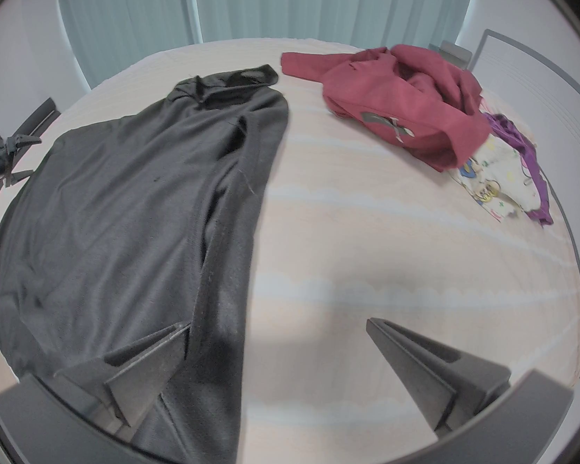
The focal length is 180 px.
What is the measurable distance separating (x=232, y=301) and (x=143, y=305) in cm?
6.2

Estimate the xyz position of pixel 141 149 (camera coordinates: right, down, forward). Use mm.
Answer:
(-170, -96, 158)

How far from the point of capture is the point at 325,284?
0.109m

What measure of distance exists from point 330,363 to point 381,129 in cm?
21.8

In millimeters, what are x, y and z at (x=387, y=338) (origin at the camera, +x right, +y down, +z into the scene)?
(46, 49, 71)

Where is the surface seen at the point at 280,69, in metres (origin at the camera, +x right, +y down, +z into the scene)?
(-0.014, -0.351, 0.309)

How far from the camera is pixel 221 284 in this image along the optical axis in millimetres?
104

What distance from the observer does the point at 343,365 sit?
8.6 cm

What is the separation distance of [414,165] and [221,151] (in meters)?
0.204

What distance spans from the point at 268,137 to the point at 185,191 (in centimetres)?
9.6

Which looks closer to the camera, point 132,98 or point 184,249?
point 184,249

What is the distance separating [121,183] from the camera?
13.5 cm

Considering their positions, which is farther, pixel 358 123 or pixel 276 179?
pixel 358 123

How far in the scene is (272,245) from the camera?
0.389 feet

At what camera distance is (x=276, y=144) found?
16.7cm

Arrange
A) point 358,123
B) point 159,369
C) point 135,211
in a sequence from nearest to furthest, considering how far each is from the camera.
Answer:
point 159,369 < point 135,211 < point 358,123

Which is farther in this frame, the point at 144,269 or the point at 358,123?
the point at 358,123

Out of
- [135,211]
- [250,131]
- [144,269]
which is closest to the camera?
[144,269]

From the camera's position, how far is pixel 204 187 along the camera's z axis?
13.5 centimetres

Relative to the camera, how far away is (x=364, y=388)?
0.080 m

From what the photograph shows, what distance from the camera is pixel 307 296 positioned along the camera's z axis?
10.5 centimetres

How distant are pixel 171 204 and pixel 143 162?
3.21 inches

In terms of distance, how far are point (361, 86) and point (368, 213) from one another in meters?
0.139
